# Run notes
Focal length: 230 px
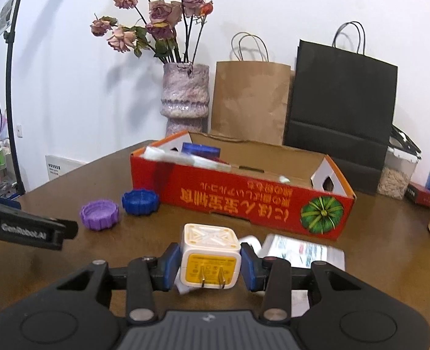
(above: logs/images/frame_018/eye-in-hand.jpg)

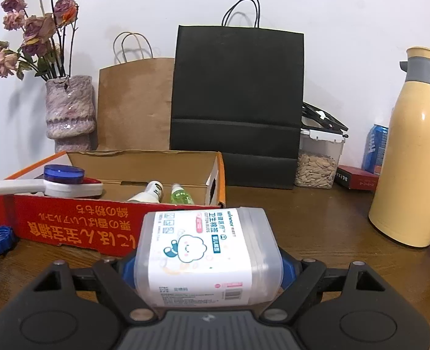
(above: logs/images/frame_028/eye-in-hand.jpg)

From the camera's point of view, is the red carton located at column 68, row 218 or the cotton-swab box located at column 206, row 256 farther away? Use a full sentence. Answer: Between the cotton-swab box located at column 206, row 256 and the red carton located at column 68, row 218, the more distant from the lens is the red carton.
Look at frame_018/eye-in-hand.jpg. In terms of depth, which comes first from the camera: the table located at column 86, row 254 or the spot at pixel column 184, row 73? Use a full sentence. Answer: The table located at column 86, row 254 and the spot at pixel column 184, row 73 differ in depth, and the closer of them is the table located at column 86, row 254.
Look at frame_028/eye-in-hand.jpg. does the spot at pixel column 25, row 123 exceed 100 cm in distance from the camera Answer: no
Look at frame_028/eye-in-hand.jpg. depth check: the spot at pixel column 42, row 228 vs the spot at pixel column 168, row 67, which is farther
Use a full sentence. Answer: For the spot at pixel column 42, row 228 versus the spot at pixel column 168, row 67, the deeper object is the spot at pixel column 168, row 67.
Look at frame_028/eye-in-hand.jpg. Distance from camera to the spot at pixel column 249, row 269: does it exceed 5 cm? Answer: yes
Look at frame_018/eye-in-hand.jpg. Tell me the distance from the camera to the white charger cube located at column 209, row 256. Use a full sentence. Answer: The white charger cube located at column 209, row 256 lies at roughly 12.6 cm from the camera.
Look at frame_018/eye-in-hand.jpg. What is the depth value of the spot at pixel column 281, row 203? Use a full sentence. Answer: Looking through the camera, the spot at pixel column 281, row 203 is about 28.5 cm away.
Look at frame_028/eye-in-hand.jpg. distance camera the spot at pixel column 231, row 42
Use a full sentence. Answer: The image puts the spot at pixel column 231, row 42 at a depth of 38.5 cm.
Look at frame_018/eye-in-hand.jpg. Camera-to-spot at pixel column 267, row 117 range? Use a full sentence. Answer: The camera depth at the spot at pixel column 267, row 117 is 53.7 cm.
